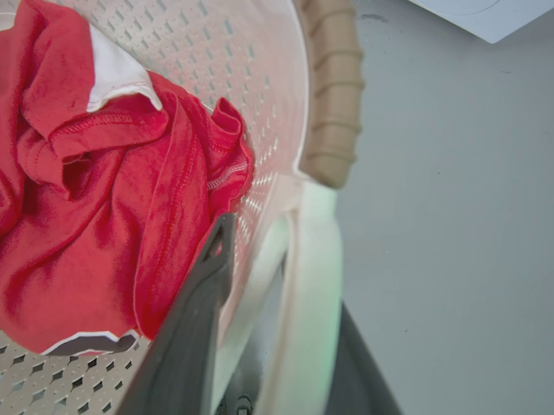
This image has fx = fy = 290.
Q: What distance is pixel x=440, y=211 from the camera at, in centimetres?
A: It's about 46.5 centimetres away.
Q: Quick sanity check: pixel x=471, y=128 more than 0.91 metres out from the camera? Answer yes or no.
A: no
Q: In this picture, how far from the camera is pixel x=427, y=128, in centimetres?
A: It's roughly 46.6 centimetres from the lens.
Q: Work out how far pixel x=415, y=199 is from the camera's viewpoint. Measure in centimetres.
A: Roughly 46.2 centimetres from the viewpoint.
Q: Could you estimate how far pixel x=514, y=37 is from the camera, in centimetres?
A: 47.9 centimetres.
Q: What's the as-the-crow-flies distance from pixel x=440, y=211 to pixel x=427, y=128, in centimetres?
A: About 13.3 centimetres apart.
